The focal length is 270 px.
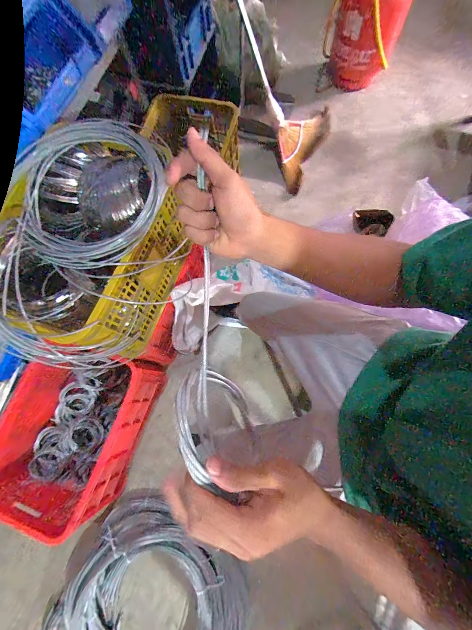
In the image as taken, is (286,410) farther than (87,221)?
Yes

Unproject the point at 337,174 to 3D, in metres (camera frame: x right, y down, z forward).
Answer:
(0.486, -0.672, 1.296)

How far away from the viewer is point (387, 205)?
1412 millimetres

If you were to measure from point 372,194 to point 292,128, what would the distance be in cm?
52.0

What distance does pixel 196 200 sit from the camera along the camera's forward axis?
29.1cm

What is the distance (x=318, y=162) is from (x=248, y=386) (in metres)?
1.126

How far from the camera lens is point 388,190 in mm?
1365

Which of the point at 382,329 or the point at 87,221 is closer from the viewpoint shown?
the point at 382,329

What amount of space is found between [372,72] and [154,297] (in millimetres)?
1587

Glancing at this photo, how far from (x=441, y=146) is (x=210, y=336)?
157.3 centimetres

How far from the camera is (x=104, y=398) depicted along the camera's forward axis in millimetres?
1073

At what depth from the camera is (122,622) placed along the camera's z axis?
38.48 inches

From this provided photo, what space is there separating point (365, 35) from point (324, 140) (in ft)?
1.287

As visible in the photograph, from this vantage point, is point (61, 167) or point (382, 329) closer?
point (382, 329)

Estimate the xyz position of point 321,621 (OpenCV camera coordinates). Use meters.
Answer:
(0.324, 1.160, 1.027)

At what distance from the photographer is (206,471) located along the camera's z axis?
0.227 meters

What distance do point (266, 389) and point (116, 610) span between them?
0.964 metres

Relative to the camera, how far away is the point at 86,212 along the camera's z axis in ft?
2.122

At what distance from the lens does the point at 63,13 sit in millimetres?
715

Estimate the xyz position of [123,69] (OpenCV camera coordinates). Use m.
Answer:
(-0.369, -0.804, 0.890)

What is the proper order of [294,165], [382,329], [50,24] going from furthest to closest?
1. [294,165]
2. [50,24]
3. [382,329]

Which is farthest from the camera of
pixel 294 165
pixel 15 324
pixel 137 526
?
pixel 294 165

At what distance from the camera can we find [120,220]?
2.124 feet
